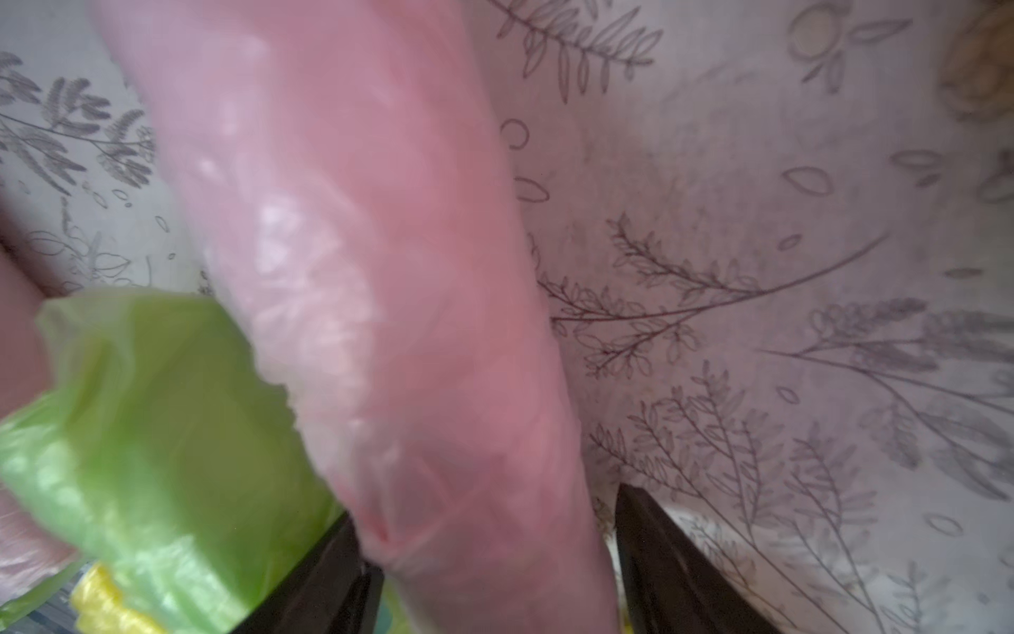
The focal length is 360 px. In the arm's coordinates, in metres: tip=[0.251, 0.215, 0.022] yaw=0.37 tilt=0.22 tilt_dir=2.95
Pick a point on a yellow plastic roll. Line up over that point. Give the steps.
Yellow plastic roll: at (107, 606)
Going straight down, the gripper lands at: (511, 470)
Offset right in the picture ≈ -0.117 m
Offset up in the picture ≈ -0.035 m
Picture right, in the arm's axes = (cos(yaw), sin(yaw)) = (cos(0.37), sin(0.37)) = (0.932, 0.362)
Picture up, in the arm's axes = (-sin(yaw), cos(yaw)) = (-0.362, 0.932)
Move = offset right × picture right + offset up × picture up = -0.117 × (0.932, 0.362) + (-0.035) × (-0.362, 0.932) = (-0.096, -0.075) m
New position = tip + move = (0.251, 0.215) + (-0.096, -0.075) = (0.155, 0.140) m
Length of the move = √((-0.096)² + (-0.075)²) = 0.122 m
Lined up before moving (within 0.02 m)? 0.122 ≥ 0.02, so no
